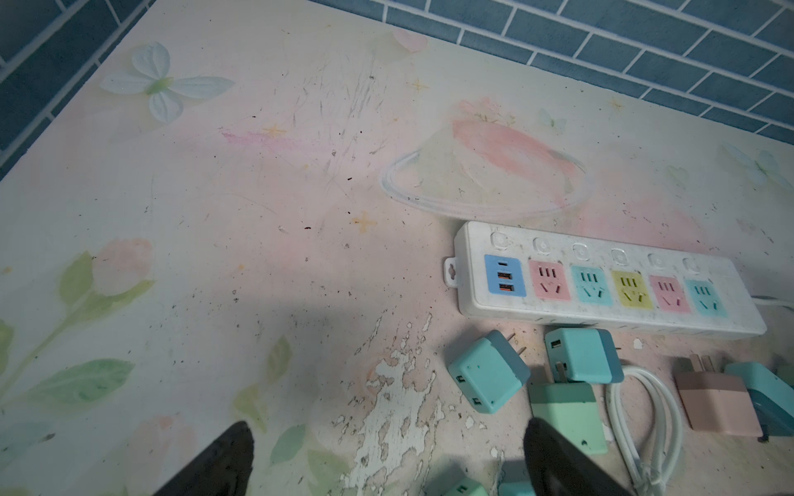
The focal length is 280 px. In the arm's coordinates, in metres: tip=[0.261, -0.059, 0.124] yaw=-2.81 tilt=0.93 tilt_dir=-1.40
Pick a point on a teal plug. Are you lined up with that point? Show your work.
Teal plug: pixel (489, 373)
Going straight down, the gripper lands at: (349, 424)
Gap right in the image ~ 0.099 m
Gap up in the image ~ 0.029 m
Image right, in the arm's axes = (cos(yaw), sin(yaw)) = (cos(-2.81), sin(-2.81)) = (-0.946, -0.326)
Image up, in the arm's axes = (-sin(yaw), cos(yaw)) = (0.326, -0.946)
Move = gap right * image right + gap up * image up = 0.099 * (-0.946, -0.326) + 0.029 * (0.326, -0.946) = (-0.084, -0.060) m
New position = tip + move = (0.261, -0.059) + (-0.084, -0.060) = (0.177, -0.119) m
Distance to move = sqrt((-0.084)**2 + (-0.060)**2) = 0.103 m
Lined up (within 0.02 m)? 0.103 >= 0.02, so no
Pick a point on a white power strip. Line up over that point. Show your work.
White power strip: pixel (527, 274)
Going straight down, the gripper lands at: (349, 424)
Gap right in the image ~ 0.148 m
Gap up in the image ~ 0.107 m
Image right, in the arm's axes = (cos(yaw), sin(yaw)) = (cos(-2.81), sin(-2.81)) = (-0.946, -0.326)
Image up, in the arm's axes = (-sin(yaw), cos(yaw)) = (0.326, -0.946)
Move = gap right * image right + gap up * image up = 0.148 * (-0.946, -0.326) + 0.107 * (0.326, -0.946) = (-0.105, -0.149) m
New position = tip + move = (0.261, -0.059) + (-0.105, -0.149) = (0.156, -0.208) m
Distance to move = sqrt((-0.105)**2 + (-0.149)**2) = 0.182 m
Lined up before the move (within 0.02 m)? 0.182 >= 0.02, so no
